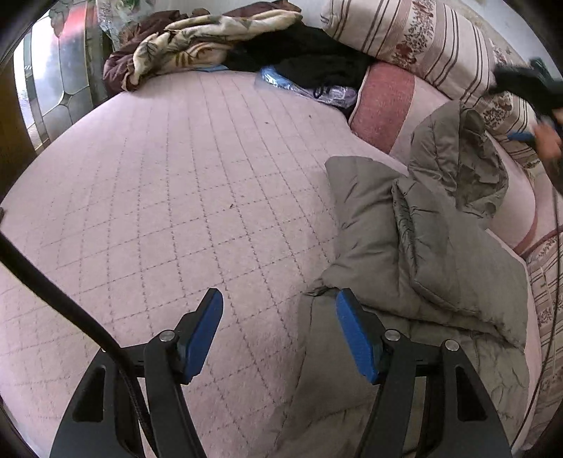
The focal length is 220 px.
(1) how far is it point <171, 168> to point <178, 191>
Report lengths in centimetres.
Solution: 4.4
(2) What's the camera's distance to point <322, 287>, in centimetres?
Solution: 16.7
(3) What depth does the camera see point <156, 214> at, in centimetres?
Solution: 19.2
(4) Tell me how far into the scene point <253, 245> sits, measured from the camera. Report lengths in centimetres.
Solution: 20.2
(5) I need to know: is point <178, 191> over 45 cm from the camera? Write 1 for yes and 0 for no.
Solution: 0
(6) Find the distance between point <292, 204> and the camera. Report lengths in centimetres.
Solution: 24.4
